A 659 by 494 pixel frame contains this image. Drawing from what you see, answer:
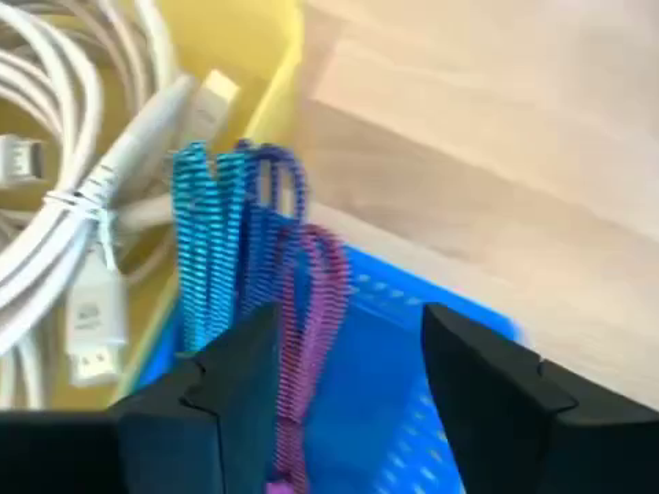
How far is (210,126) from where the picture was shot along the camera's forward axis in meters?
0.20

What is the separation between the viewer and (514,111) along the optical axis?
0.23m

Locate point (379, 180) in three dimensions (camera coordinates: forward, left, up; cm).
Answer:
(22.0, -2.4, 3.3)

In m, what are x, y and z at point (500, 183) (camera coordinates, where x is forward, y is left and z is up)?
(0.220, -0.083, 0.031)

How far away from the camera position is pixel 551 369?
0.07 metres

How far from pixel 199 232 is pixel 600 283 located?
7.40 inches

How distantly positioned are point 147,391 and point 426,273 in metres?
0.17

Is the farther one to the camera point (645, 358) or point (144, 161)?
point (645, 358)

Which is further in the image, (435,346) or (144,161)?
(144,161)

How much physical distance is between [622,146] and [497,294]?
98mm

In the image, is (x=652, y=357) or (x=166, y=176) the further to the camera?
(x=652, y=357)

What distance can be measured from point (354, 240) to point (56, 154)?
0.429 feet

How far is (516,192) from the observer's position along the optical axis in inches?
8.66

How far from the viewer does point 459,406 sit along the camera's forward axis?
0.09m

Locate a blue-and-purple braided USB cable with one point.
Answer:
[268,261]

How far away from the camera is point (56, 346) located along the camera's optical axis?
0.16 meters

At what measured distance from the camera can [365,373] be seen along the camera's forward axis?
190 millimetres

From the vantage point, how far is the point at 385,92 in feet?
0.74
